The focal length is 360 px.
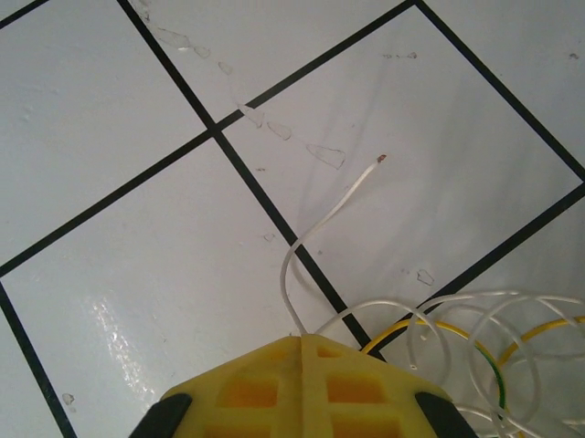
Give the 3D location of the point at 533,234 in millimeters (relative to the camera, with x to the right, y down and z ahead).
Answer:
(86, 4, 127)

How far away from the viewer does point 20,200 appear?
0.14 m

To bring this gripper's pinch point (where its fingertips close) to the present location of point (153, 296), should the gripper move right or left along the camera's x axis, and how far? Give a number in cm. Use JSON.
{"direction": "left", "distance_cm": 5.2}

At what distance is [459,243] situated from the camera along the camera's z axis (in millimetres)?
128

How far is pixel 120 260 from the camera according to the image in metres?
0.13

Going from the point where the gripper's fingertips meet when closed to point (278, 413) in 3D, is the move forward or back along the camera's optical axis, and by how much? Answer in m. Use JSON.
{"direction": "back", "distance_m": 0.035}

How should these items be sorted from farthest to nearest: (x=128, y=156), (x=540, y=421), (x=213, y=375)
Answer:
(x=128, y=156) → (x=540, y=421) → (x=213, y=375)

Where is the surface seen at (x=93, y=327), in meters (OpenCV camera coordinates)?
(-0.071, 0.038, 0.129)

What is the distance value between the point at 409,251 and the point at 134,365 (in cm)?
10.5

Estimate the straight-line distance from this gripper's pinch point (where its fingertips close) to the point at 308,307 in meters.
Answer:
0.03

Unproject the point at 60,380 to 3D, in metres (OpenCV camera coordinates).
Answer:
(-0.081, 0.055, 0.125)

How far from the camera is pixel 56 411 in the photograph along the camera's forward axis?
12.4cm

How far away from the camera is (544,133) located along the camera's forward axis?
134 mm

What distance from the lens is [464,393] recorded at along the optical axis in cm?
11.8

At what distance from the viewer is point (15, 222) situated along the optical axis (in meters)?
0.14

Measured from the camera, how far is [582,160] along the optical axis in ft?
0.43

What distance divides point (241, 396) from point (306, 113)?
0.10 meters

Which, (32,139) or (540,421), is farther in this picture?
(32,139)

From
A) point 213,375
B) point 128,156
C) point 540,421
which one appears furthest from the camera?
point 128,156

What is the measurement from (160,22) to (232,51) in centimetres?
3.6

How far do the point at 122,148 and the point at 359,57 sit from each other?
102 millimetres

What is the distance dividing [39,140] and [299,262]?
0.382ft

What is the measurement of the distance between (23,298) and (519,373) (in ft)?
0.58

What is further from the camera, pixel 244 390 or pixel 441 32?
pixel 441 32

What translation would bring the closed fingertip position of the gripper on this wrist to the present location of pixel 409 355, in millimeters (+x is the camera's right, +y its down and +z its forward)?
(37, 10, 28)

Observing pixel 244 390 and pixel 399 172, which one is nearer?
pixel 244 390

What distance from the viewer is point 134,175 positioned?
140mm
